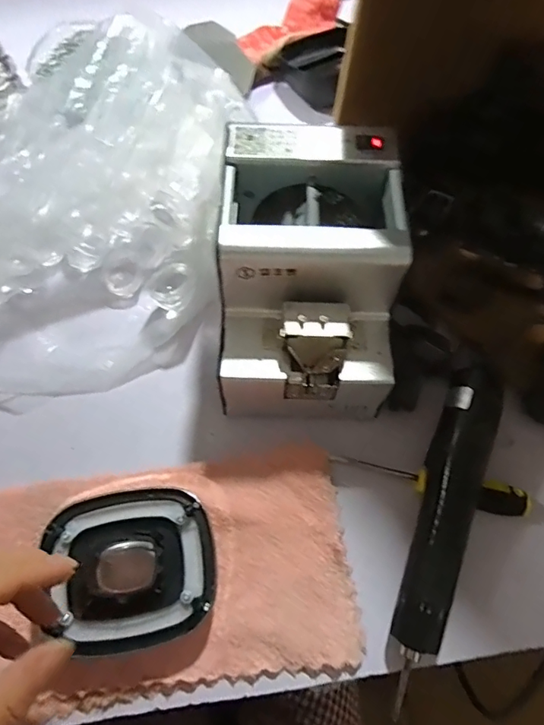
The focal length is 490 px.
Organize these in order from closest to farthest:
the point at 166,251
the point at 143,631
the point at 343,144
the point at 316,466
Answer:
the point at 143,631 < the point at 343,144 < the point at 316,466 < the point at 166,251

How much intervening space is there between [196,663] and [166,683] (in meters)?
0.021

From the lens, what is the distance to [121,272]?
0.459 meters

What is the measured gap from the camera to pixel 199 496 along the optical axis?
370 mm

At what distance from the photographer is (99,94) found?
0.459 m

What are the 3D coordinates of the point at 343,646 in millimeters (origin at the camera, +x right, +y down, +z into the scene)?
(48, 193, 332)

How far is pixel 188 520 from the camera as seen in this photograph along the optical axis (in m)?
0.341

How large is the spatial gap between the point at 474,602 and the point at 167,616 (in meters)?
0.221

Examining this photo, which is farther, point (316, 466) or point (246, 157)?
point (316, 466)

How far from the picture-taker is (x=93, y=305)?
0.452 m

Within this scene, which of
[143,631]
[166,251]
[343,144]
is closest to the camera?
[143,631]

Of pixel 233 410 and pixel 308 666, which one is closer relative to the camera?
pixel 308 666

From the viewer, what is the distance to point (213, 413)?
0.405 metres

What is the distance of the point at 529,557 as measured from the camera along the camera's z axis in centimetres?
36.2

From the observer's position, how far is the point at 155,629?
31.6 cm

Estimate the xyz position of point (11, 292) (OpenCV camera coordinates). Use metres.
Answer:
(-0.239, -0.065, 0.449)

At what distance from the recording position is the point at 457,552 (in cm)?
33.4

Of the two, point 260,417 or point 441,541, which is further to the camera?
point 260,417

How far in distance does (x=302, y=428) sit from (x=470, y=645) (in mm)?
195

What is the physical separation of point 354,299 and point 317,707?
1.274 ft

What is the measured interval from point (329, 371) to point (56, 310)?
268 mm

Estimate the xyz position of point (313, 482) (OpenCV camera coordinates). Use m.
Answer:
(0.032, 0.093, 0.382)

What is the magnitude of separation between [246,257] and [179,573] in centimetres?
21.4
